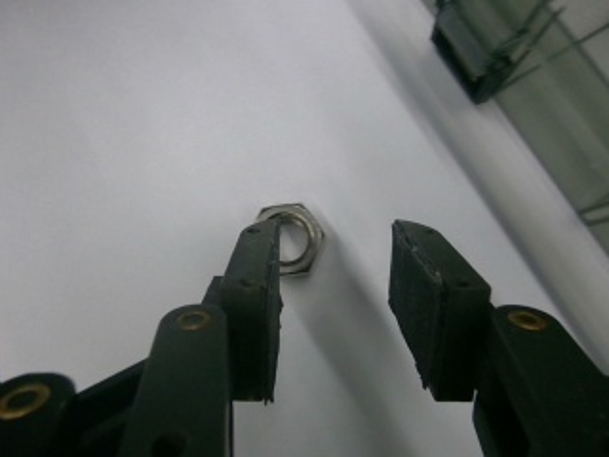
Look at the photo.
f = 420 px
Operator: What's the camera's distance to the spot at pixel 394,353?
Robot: about 12.4cm
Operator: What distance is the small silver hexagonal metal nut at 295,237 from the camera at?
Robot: about 13.3cm
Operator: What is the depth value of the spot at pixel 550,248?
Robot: about 12.5cm
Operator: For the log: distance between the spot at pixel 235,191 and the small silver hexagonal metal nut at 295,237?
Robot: about 2.5cm
